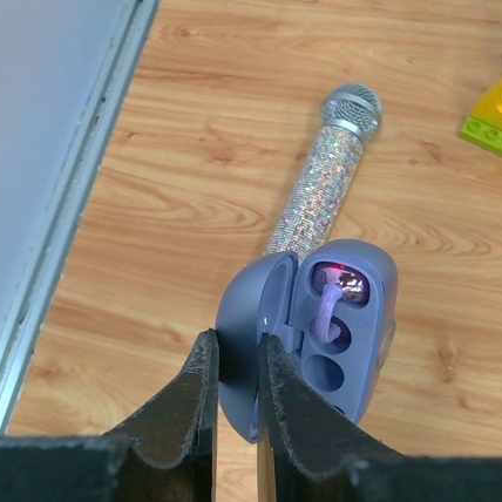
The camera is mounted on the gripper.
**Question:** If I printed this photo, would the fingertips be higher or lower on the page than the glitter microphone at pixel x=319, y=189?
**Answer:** The fingertips are lower in the photo.

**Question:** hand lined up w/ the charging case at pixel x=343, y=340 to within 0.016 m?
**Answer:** no

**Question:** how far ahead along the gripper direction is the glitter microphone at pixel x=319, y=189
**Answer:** About 9.0 in, forward only.

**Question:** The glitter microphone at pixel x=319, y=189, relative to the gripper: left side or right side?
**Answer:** right

